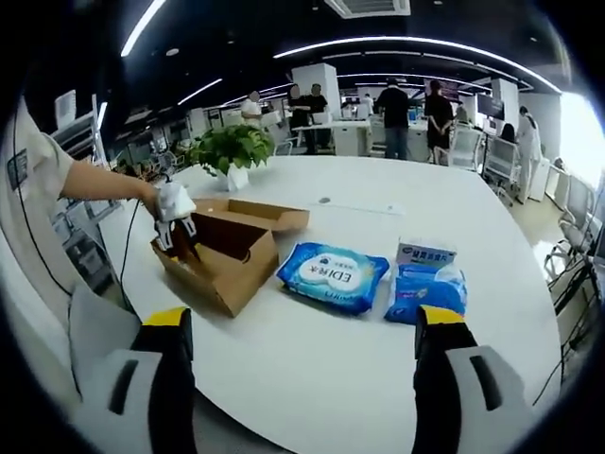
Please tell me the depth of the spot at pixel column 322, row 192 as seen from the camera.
0.703 m from the camera.

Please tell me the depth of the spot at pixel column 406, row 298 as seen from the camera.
0.248 m from the camera.

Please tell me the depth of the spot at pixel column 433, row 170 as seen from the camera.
0.791 m from the camera.

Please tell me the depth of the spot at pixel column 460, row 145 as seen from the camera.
1.673 m from the camera.

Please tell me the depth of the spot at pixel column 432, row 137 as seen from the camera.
2.056 m from the camera.

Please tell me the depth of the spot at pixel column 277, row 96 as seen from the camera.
5.118 m from the camera.

